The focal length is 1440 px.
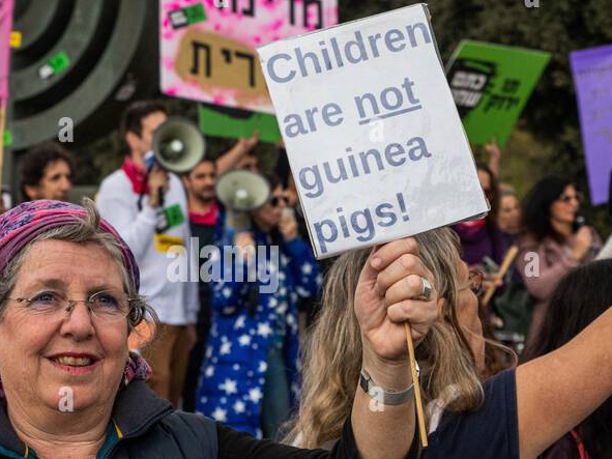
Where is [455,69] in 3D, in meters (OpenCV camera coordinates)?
(0.84, -0.90, 8.29)

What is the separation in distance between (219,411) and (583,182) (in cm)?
1859

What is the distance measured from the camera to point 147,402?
259cm

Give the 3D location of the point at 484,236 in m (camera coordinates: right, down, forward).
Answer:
(1.03, 0.04, 8.41)

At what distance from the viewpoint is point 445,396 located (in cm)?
289

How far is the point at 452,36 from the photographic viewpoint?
2824cm

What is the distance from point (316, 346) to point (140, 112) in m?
5.05

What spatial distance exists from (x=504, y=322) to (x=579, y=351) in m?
5.65

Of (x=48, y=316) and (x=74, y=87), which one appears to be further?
(x=74, y=87)

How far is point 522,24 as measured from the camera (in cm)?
2564

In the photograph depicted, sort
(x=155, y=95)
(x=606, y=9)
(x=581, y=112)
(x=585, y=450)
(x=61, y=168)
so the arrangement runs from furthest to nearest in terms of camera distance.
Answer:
(x=606, y=9)
(x=155, y=95)
(x=581, y=112)
(x=61, y=168)
(x=585, y=450)

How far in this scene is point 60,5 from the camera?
14436mm

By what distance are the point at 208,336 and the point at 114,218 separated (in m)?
0.84

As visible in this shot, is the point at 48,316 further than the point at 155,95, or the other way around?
the point at 155,95

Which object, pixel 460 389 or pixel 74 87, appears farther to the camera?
pixel 74 87

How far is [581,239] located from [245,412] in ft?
7.43

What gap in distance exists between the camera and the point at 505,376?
286 cm

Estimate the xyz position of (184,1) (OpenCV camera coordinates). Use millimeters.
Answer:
(-753, -1410, 8968)

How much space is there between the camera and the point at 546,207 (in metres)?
7.74

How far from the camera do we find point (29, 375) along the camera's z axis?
2541mm

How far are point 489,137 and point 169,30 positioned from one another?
6.73 feet

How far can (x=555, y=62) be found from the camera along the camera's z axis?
25.8 metres

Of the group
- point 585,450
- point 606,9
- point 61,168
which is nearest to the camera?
point 585,450
